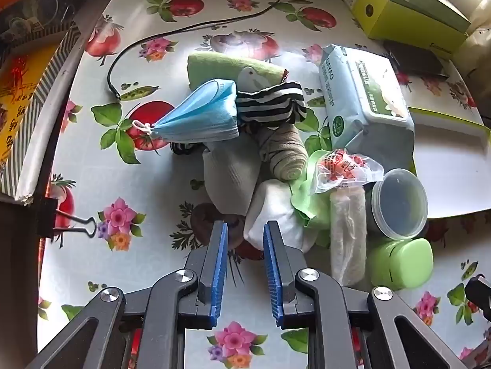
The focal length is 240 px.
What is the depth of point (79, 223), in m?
0.226
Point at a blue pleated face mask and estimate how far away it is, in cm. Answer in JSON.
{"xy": [206, 116], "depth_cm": 19.6}
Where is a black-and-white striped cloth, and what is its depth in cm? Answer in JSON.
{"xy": [276, 105], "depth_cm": 19.3}
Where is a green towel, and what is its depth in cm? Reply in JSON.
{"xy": [206, 66], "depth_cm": 24.7}
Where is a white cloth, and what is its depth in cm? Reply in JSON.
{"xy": [230, 162], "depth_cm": 21.1}
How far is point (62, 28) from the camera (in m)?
0.326
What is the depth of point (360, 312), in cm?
6.1
